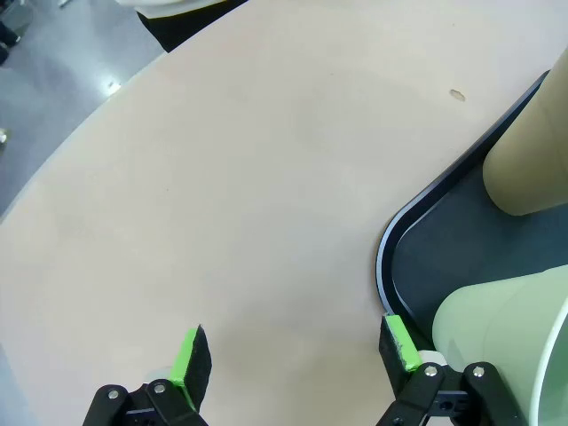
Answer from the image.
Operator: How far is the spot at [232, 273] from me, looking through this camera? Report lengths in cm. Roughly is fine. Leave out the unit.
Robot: 25
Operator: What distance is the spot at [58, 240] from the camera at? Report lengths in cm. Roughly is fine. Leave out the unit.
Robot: 29
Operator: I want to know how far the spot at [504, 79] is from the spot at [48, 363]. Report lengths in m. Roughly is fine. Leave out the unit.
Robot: 0.58
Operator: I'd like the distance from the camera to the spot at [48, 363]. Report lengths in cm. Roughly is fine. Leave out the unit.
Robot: 26
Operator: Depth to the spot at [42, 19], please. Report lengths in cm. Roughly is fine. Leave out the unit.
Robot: 182
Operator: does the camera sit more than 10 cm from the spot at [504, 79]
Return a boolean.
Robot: True
